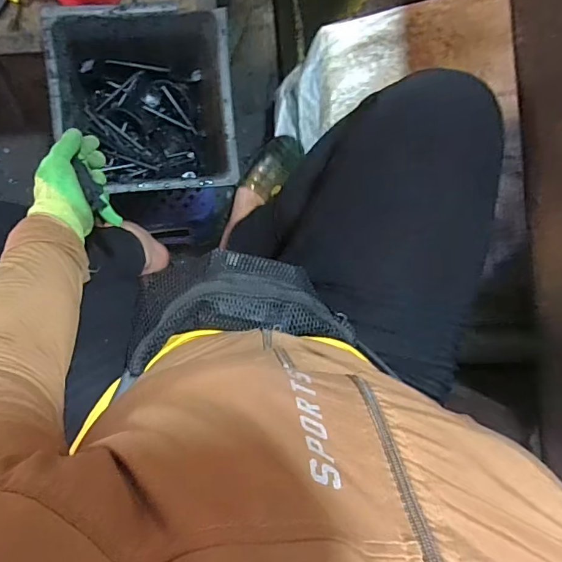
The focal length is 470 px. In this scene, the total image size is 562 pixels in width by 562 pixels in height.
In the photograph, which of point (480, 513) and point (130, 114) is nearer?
point (480, 513)

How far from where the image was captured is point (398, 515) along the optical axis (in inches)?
7.06

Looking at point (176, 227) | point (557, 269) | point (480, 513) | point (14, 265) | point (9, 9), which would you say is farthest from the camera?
point (176, 227)

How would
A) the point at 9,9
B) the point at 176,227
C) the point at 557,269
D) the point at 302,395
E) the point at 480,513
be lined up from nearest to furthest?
the point at 480,513, the point at 302,395, the point at 557,269, the point at 9,9, the point at 176,227

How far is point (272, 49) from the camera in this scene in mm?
1187

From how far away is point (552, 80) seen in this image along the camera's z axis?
499 mm

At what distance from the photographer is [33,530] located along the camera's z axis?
4.67 inches

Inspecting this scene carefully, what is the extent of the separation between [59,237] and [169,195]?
1.330 feet

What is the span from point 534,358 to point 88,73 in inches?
27.13

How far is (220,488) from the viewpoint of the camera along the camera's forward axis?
0.15 m

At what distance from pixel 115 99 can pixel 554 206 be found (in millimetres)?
599

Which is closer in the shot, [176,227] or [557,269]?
[557,269]

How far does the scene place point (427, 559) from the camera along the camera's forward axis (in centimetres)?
16.4

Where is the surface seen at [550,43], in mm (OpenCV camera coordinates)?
(231, -213, 498)

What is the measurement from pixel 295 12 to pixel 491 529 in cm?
110.9

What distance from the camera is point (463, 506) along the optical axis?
0.20m

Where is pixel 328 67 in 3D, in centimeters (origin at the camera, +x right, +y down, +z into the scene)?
(6.5, -37.0, 87.2)

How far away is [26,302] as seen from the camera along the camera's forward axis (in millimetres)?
342

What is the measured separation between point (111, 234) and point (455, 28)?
25.17 inches

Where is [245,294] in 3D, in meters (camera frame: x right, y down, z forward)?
(-0.035, 0.012, 0.385)

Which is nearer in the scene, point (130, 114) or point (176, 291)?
point (176, 291)

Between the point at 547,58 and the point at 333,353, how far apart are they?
34.6 centimetres

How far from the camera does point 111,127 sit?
690 mm
